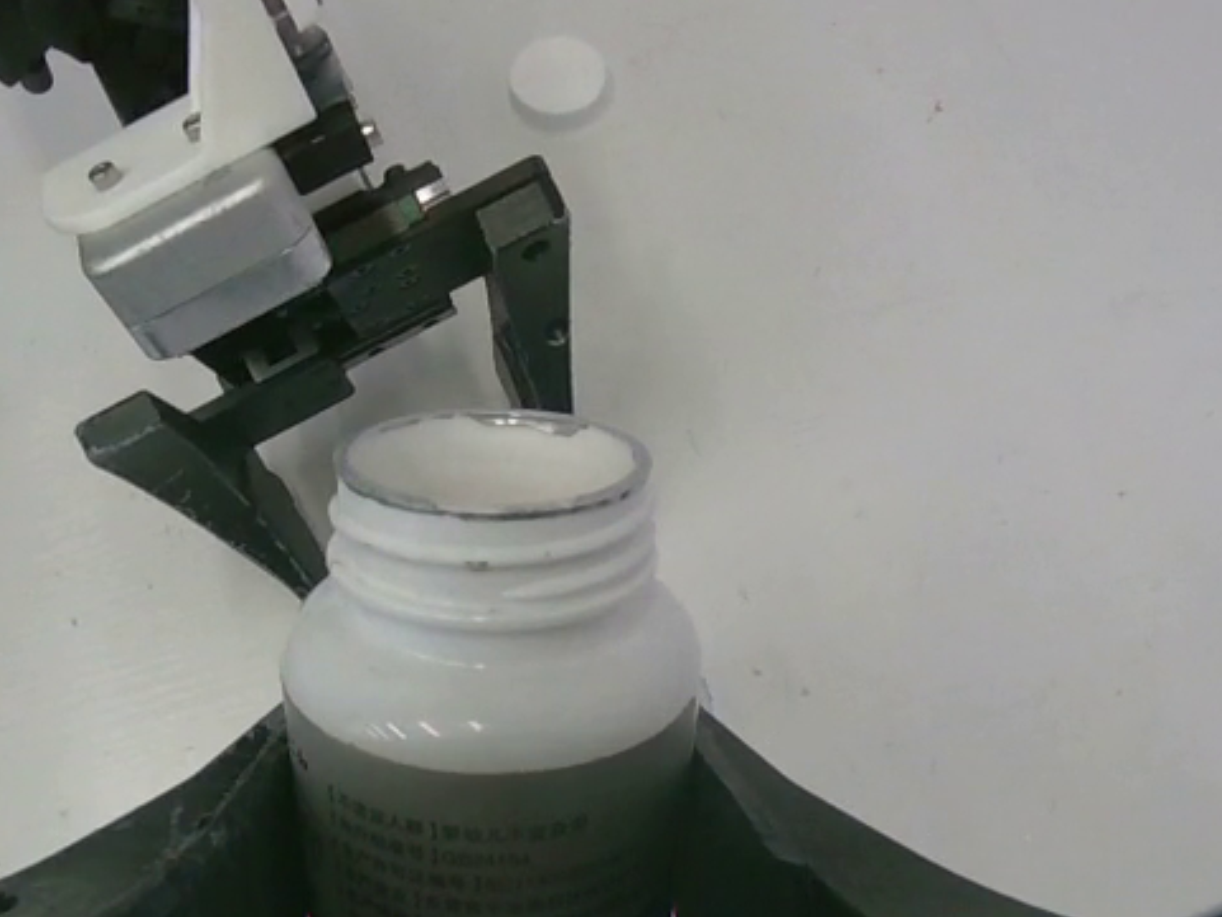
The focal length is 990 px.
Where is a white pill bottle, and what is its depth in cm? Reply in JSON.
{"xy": [491, 666], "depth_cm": 10.2}
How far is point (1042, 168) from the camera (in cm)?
37.5
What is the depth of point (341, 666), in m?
0.107
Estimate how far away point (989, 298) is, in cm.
36.0
